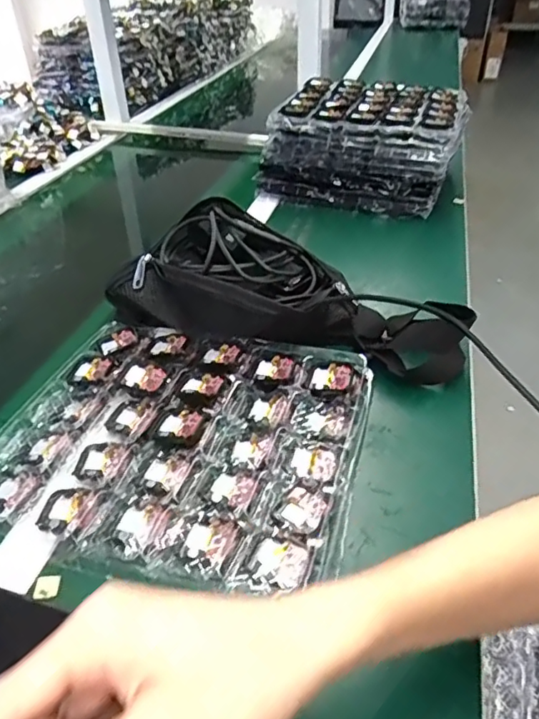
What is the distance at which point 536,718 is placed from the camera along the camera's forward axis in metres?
0.822

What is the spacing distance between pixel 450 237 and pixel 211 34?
1.387 m

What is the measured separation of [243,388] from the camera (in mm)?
517

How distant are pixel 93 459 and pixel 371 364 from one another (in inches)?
10.73

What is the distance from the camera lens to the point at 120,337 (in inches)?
22.39

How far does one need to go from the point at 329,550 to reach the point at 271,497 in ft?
0.195

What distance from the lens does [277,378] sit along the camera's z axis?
51.4cm

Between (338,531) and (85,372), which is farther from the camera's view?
(85,372)

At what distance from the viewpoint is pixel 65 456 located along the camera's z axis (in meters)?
0.459

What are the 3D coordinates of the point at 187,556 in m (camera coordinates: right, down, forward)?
(-0.057, 0.136, 0.382)

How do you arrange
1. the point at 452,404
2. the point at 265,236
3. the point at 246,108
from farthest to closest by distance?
the point at 246,108 > the point at 265,236 > the point at 452,404

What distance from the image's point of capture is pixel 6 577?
37.8cm

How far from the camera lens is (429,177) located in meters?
0.824

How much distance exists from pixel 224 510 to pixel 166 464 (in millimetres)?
68

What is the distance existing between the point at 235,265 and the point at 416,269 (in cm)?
41.5

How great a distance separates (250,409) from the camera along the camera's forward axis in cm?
50.1

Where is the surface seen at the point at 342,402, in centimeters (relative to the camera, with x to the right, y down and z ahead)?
(6.5, 3.9, 49.4)

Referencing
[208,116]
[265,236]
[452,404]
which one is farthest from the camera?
[208,116]

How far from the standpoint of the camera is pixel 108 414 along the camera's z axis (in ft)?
1.627

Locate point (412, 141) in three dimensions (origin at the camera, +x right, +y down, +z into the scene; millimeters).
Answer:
(213, -326, 825)

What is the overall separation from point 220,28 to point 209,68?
0.192 m

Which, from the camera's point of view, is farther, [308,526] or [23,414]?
[23,414]
